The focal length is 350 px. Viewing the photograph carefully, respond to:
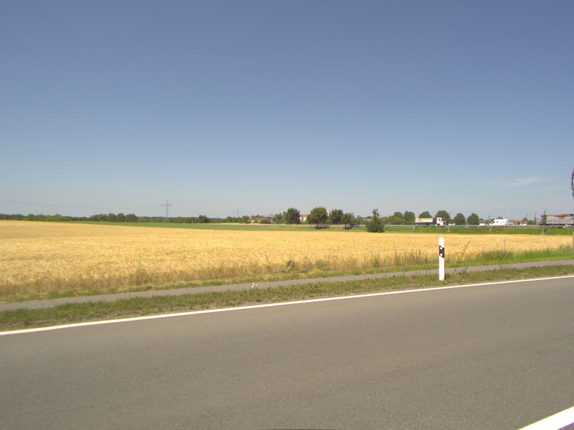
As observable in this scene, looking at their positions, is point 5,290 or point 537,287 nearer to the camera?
point 537,287

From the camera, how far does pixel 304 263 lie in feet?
50.4

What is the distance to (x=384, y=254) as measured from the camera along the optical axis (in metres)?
16.9

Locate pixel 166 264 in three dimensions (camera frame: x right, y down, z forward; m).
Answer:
(-4.44, 1.79, 13.31)

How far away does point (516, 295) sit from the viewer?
21.5 feet

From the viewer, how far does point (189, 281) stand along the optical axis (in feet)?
39.7

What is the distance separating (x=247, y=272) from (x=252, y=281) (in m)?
1.76

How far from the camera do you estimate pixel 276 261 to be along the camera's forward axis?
49.3ft

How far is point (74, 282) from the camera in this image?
1193cm

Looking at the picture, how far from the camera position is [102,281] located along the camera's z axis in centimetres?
1243

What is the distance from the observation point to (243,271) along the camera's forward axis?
14.0 m

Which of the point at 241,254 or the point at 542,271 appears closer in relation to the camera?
the point at 542,271

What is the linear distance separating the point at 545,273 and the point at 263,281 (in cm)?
835

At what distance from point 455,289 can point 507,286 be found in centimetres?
138

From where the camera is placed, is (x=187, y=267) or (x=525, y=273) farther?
(x=187, y=267)

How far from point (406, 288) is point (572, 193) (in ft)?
77.3

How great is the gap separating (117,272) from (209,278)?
126 inches

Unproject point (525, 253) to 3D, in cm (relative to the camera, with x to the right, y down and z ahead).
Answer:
(1378, 216, 1975)

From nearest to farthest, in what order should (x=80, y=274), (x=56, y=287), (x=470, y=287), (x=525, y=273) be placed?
(x=470, y=287)
(x=525, y=273)
(x=56, y=287)
(x=80, y=274)

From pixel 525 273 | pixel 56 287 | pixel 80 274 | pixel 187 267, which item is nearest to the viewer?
pixel 525 273

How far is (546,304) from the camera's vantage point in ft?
19.4

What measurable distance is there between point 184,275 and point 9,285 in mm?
5114

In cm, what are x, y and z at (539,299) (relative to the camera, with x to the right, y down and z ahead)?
(463, 149, 625)
